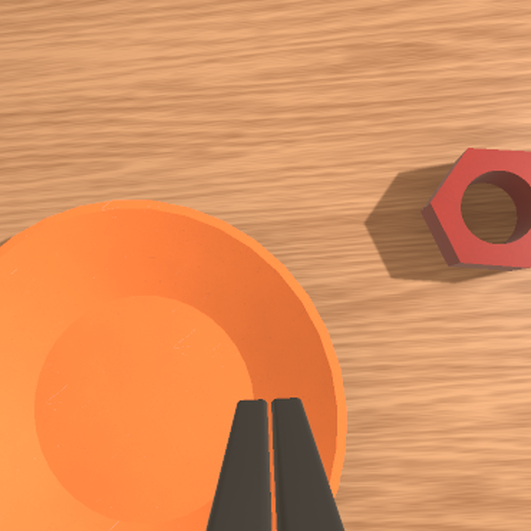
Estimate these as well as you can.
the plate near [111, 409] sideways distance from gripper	left by 5.6 centimetres
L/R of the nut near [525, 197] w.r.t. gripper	right
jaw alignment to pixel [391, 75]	right by 4.9 centimetres / up by 5.0 centimetres
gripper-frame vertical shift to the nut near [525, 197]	up by 1.1 centimetres
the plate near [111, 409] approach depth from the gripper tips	10.6 centimetres
